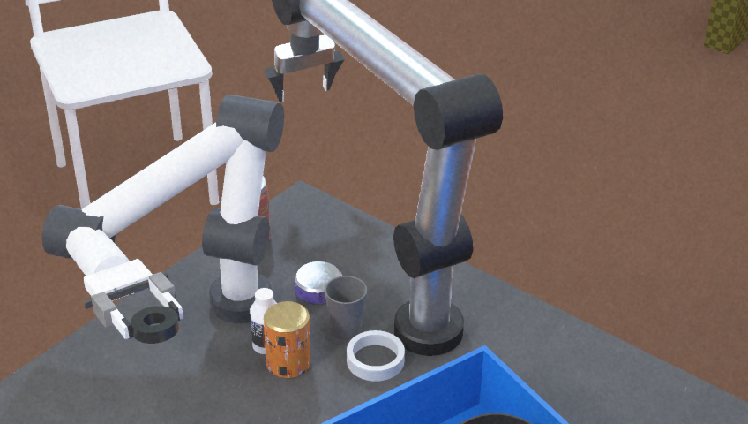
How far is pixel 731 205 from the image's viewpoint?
371.5 centimetres

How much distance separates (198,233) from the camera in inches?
140.99

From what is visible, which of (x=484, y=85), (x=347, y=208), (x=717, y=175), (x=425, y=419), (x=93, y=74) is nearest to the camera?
(x=484, y=85)

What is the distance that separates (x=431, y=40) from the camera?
14.818 ft

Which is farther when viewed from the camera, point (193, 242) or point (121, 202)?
point (193, 242)

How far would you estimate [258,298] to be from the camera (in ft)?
6.56

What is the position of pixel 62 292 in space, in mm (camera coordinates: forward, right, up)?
(3365, -859, -222)

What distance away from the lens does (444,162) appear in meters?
1.81

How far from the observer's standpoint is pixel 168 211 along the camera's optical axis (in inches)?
144.31

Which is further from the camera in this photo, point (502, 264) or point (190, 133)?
point (190, 133)

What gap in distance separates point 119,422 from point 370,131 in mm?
2213

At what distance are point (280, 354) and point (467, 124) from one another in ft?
1.68

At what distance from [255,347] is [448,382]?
0.36 meters

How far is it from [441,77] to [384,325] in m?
0.52

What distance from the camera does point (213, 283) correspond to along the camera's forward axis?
2147 millimetres

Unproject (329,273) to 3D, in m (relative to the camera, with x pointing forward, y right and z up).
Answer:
(2.173, -0.079, -0.109)

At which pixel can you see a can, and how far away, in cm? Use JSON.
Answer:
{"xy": [287, 339], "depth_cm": 195.4}

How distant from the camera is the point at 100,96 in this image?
3.32 metres
